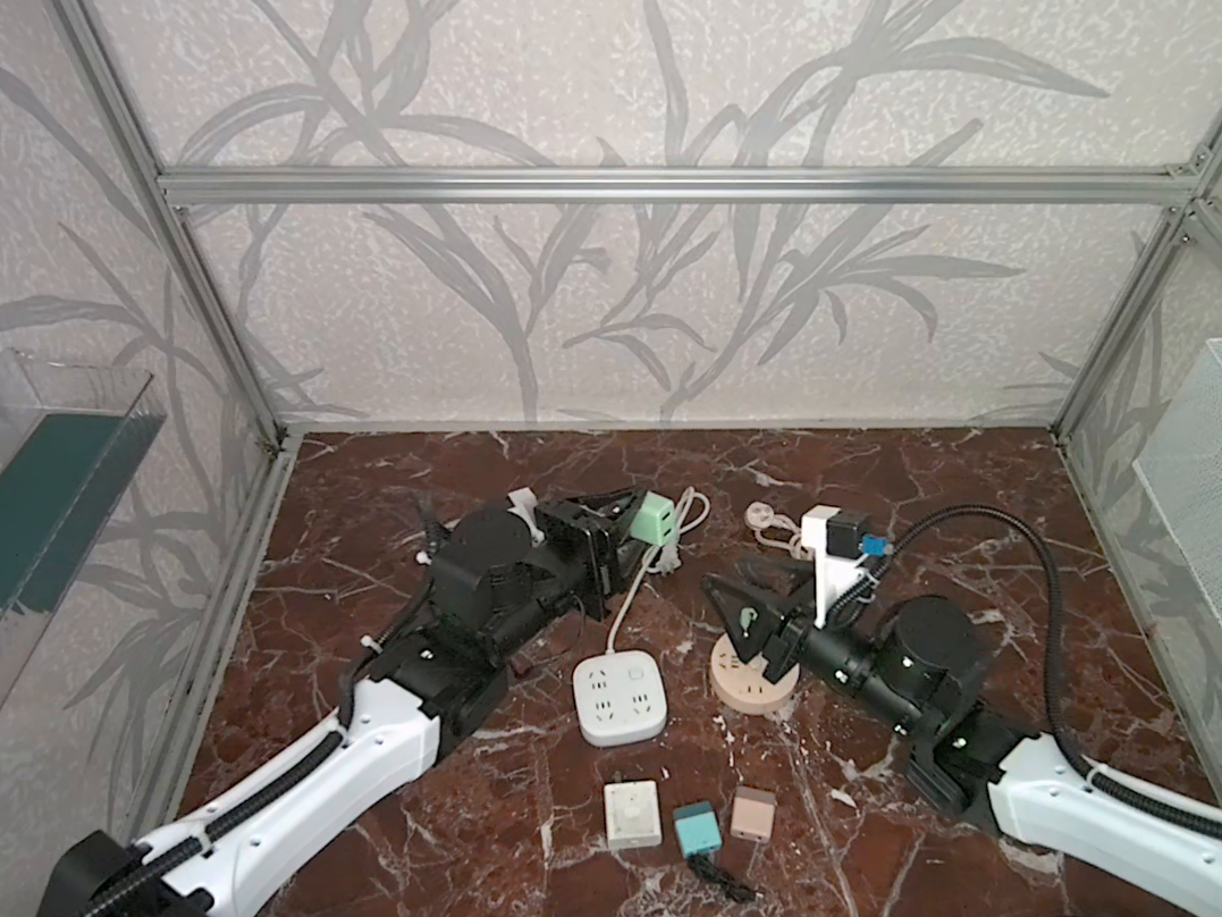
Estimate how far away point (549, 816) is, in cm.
87.9
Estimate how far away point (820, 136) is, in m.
0.951
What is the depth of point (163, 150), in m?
0.941
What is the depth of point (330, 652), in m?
1.006
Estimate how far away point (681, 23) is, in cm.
85.6
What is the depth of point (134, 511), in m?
0.960
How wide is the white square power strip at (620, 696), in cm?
10.1
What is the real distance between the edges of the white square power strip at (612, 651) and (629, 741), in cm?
10.3
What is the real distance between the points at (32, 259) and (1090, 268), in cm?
120.2
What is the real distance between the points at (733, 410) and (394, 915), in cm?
80.2
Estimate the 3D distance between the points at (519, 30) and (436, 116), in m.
0.135
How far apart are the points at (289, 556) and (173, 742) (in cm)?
25.8
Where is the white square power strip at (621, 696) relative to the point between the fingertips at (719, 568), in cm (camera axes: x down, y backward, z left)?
15.9, -19.2, 9.1
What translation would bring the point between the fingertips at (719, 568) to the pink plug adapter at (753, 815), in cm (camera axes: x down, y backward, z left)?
26.3, -11.5, -4.7
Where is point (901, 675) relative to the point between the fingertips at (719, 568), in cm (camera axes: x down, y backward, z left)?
6.7, 13.8, -11.7
